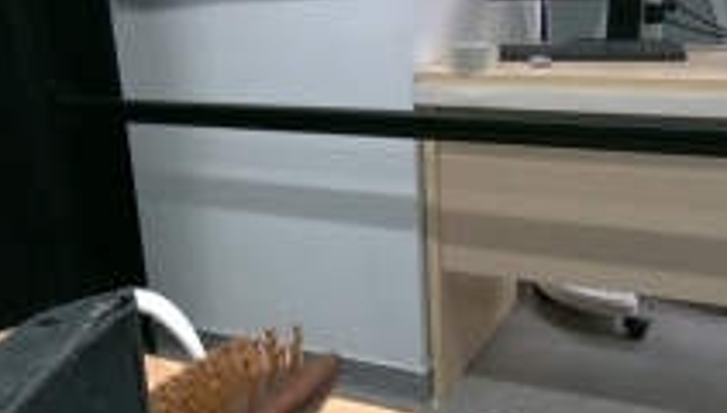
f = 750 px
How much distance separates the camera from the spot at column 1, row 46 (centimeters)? It's 152.1 cm away.
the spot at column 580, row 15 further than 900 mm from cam Yes
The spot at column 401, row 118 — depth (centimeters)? Somewhere near 117.8 cm.
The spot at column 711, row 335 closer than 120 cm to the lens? No
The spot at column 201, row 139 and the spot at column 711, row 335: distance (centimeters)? Roughly 136.7 cm in a straight line.
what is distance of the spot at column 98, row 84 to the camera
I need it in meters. The spot at column 98, row 84 sits about 1.570 m away.
